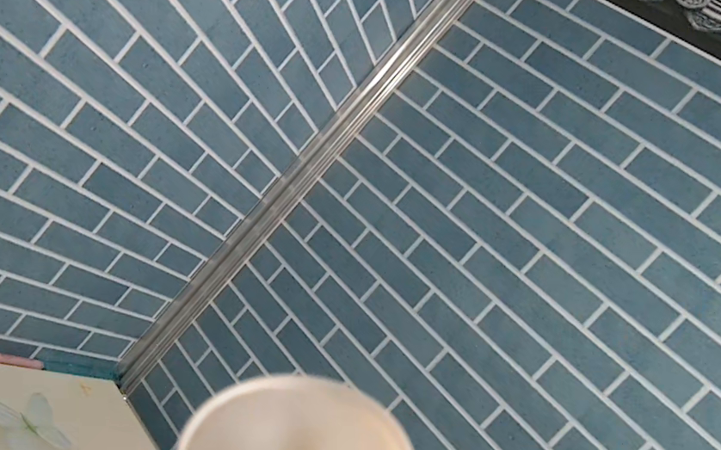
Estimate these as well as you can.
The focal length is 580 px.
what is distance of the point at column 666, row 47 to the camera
It's about 0.792 m away.
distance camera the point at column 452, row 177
The depth is 0.815 m.
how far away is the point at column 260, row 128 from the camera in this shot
0.763 m, roughly.
